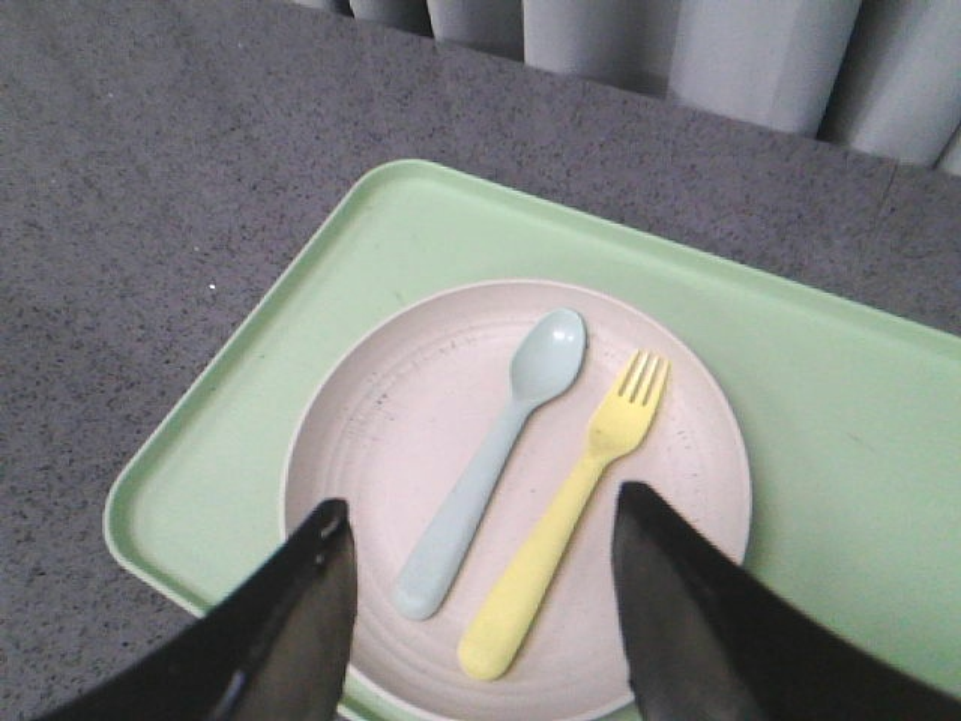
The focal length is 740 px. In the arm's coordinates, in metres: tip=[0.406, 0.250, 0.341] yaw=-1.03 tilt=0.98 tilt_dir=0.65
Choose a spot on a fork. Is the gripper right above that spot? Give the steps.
Fork: pixel (563, 518)
Spot straight below the gripper: below the picture
Gap right in the picture: about 0.001 m
Gap up in the picture: about 0.082 m
Picture right, in the arm's axes = (cos(yaw), sin(yaw)) = (cos(-1.03), sin(-1.03)) = (0.515, -0.857)
Picture up, in the arm's axes = (-sin(yaw), cos(yaw)) = (0.857, 0.515)
Move = gap right * picture right + gap up * picture up = 0.001 * (0.515, -0.857) + 0.082 * (0.857, 0.515) = (0.071, 0.041) m
New position = tip + move = (0.406, 0.250) + (0.071, 0.041) = (0.477, 0.291) m
Length of the move = sqrt(0.071^2 + 0.041^2) = 0.082 m
Lined up (within 0.02 m)? 0.082 >= 0.02, so no
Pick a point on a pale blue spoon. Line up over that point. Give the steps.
Pale blue spoon: pixel (488, 467)
Spot straight below the gripper: below the picture
Gap right in the picture: about -0.032 m
Gap up in the picture: about 0.109 m
Picture right, in the arm's axes = (cos(yaw), sin(yaw)) = (cos(-1.03), sin(-1.03)) = (0.515, -0.857)
Picture up, in the arm's axes = (-sin(yaw), cos(yaw)) = (0.857, 0.515)
Move = gap right * picture right + gap up * picture up = -0.032 * (0.515, -0.857) + 0.109 * (0.857, 0.515) = (0.077, 0.084) m
New position = tip + move = (0.406, 0.250) + (0.077, 0.084) = (0.483, 0.334) m
Length of the move = sqrt(0.077^2 + 0.084^2) = 0.114 m
Lined up before moving (within 0.02 m)? 0.114 >= 0.02, so no
